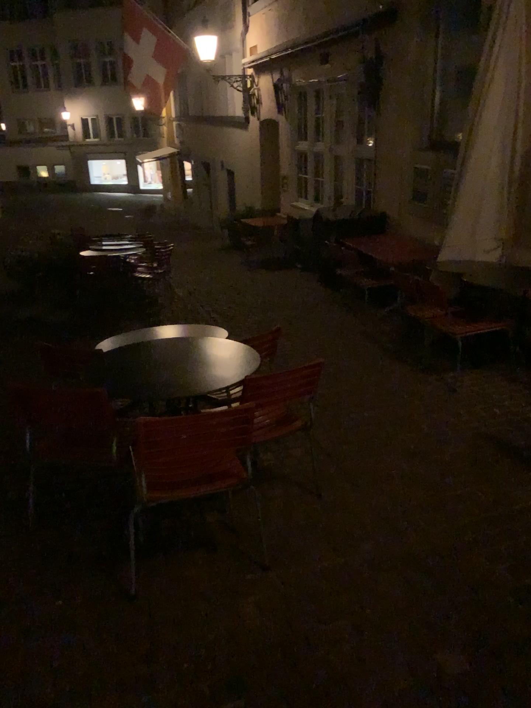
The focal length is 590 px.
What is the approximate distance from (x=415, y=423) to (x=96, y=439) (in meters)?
2.02

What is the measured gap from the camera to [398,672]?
1872mm

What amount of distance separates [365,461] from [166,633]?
1549 mm

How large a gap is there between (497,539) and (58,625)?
69.9 inches

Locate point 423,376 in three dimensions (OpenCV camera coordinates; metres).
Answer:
(1.19, 0.22, 4.43)

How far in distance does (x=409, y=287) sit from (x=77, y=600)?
128 inches

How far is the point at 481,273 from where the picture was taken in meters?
4.56

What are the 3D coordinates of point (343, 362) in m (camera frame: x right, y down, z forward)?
(0.65, 0.13, 4.84)

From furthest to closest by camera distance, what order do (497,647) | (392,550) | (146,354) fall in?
(146,354), (392,550), (497,647)

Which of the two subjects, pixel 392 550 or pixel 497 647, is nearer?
pixel 497 647

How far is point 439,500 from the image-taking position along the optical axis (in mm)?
2820

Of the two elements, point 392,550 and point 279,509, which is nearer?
point 392,550

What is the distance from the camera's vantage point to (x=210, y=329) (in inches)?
124

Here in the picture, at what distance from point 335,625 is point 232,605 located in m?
0.38

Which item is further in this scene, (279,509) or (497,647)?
(279,509)

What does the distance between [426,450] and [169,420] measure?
1836mm

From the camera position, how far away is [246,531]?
8.67 feet

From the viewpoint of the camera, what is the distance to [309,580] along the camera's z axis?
7.59ft

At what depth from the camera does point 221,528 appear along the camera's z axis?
266 centimetres

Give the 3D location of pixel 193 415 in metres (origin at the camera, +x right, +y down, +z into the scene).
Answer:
(-0.25, 0.24, 2.08)

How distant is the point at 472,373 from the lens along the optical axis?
14.4 ft

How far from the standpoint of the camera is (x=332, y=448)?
3.42 meters

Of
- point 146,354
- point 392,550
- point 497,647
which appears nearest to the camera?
point 497,647
